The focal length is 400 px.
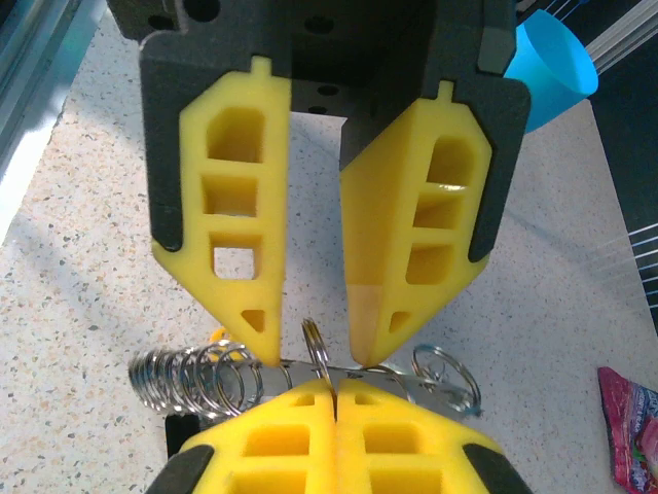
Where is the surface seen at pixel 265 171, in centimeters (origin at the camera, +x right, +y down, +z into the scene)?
(-1.2, -1.5, 7.7)

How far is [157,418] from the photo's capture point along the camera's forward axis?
24.9 centimetres

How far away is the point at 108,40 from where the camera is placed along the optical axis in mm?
330

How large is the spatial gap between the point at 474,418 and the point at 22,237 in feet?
1.215

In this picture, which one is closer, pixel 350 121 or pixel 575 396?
pixel 350 121

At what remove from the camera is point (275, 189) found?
7.9cm

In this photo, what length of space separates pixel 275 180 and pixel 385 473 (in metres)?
0.054

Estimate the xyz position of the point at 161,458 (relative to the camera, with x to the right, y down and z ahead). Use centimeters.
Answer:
(-10.2, 12.6, 24.2)

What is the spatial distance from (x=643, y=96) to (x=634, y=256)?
0.258 meters

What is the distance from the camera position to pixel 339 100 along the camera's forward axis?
0.125 meters

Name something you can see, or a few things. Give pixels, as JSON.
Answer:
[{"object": "keyring", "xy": [316, 352]}]

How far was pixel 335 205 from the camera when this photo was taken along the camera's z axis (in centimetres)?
37.1

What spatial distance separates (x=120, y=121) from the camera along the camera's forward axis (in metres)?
0.309

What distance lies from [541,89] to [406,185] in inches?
10.86

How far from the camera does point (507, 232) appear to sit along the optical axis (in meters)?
0.465

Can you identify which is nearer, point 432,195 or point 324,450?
point 324,450

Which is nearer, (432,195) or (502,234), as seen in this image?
(432,195)

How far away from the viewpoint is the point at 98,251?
0.268 metres
